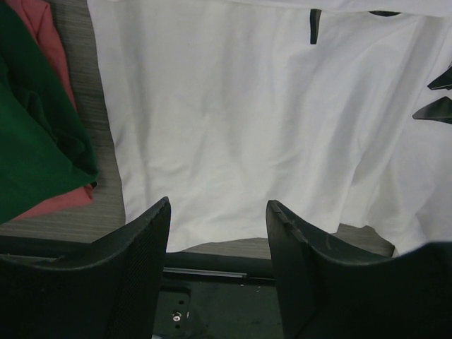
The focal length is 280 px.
The left/right displacement of the green cloth at (47, 160) relative to the tool tip is 12 cm left.
The gripper's remaining advance to be level with the green cloth at (47, 160) is 5 cm.
The straight-line distance between the gripper tips and the white cloth at (234, 114) is 14 cm.
